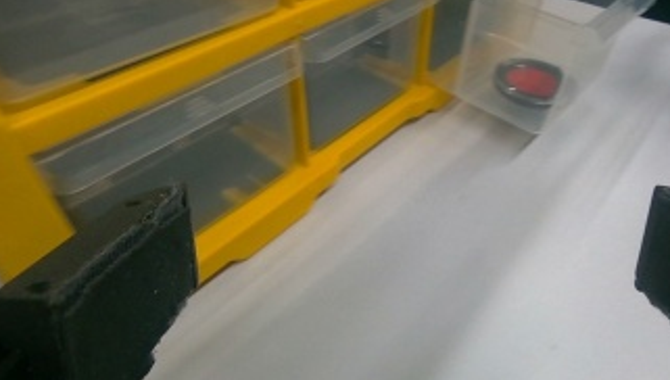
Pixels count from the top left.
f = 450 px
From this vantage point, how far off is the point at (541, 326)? The point at (541, 326) sits about 22.3 centimetres away.
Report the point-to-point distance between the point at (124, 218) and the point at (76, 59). Best guess: 10.5 centimetres.
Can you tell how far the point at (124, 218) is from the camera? Somewhere near 7.6 centimetres.
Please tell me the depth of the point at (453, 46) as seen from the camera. Somewhere near 30.0 centimetres.
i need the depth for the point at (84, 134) About 16.3 centimetres from the camera.
